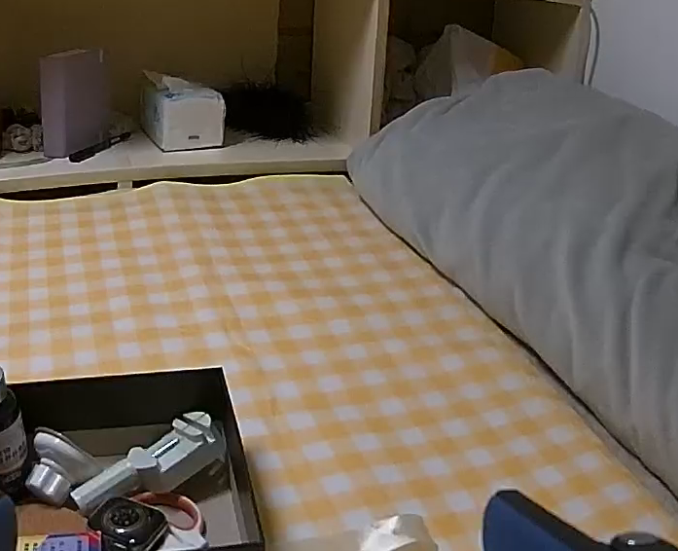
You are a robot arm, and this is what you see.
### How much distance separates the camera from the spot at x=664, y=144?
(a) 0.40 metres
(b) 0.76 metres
(b)

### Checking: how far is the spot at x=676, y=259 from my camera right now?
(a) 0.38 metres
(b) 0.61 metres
(b)

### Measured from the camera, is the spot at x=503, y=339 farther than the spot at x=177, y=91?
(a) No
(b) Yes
(a)

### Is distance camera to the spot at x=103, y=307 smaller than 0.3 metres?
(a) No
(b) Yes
(a)

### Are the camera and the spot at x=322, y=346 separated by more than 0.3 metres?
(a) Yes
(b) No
(a)

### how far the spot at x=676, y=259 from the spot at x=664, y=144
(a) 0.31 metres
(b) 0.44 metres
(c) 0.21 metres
(c)

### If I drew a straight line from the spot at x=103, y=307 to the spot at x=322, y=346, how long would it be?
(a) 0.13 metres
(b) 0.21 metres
(b)

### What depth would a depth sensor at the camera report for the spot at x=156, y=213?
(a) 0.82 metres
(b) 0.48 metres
(a)

